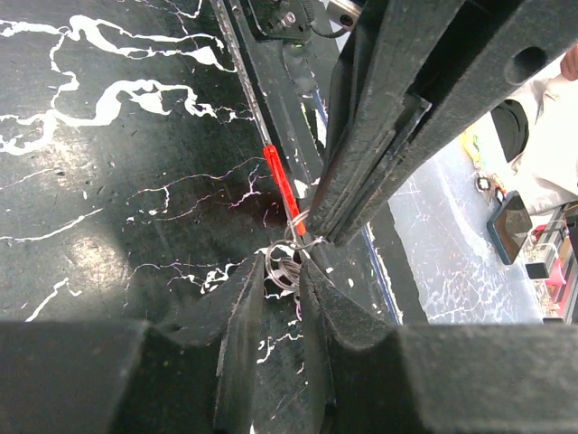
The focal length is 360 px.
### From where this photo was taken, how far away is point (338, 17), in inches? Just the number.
6.0

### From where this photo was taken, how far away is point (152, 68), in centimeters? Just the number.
22.2

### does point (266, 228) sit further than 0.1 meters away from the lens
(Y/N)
Y.

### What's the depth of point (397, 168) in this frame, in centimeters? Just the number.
11.4

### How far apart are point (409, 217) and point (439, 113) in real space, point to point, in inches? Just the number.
12.2

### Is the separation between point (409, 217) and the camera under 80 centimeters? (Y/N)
Y.

